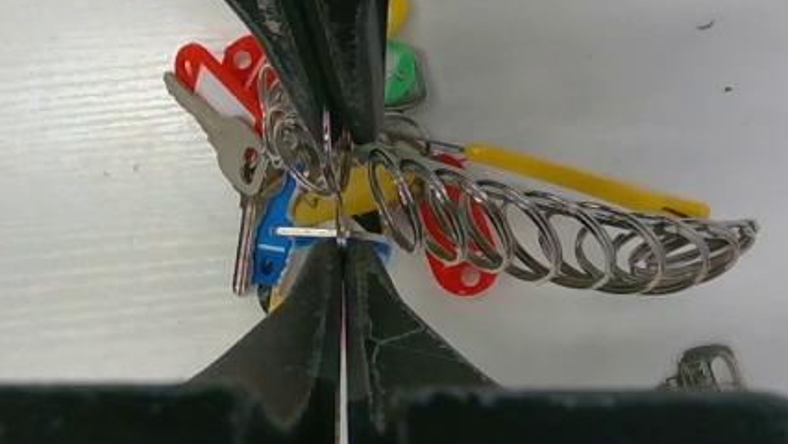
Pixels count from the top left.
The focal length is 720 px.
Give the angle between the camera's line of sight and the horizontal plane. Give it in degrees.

84

